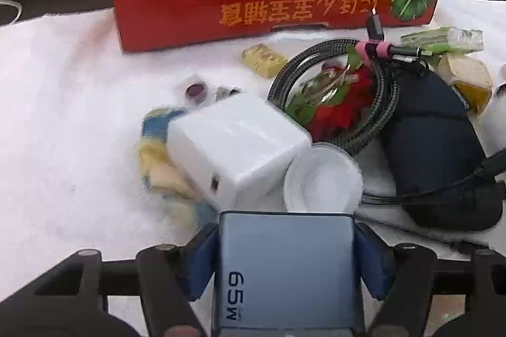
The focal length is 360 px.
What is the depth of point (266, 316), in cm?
10.3
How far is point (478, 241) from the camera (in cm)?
17.8
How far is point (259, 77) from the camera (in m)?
0.263
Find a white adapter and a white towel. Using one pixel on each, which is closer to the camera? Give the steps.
White adapter: pixel (237, 146), depth ≈ 16.7 cm
White towel: pixel (26, 116), depth ≈ 21.2 cm
Comparison: 16.7 < 21.2
Closer to the camera: white adapter
